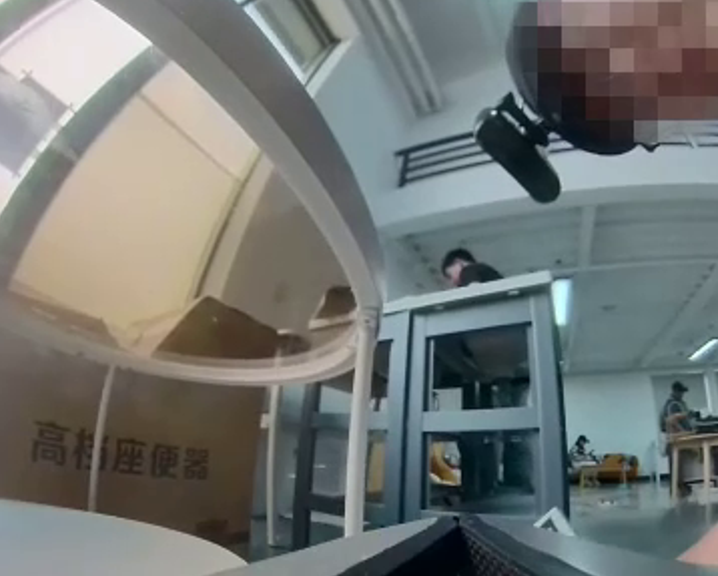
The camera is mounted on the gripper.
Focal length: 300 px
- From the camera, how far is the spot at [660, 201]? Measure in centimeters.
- 204.4 cm
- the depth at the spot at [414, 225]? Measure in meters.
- 2.938 m
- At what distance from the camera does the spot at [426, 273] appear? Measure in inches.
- 157.6 in
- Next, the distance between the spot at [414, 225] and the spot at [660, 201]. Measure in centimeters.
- 243.7 cm
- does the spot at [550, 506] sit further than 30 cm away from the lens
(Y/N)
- Y
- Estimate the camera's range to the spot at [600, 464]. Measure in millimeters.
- 3856 mm
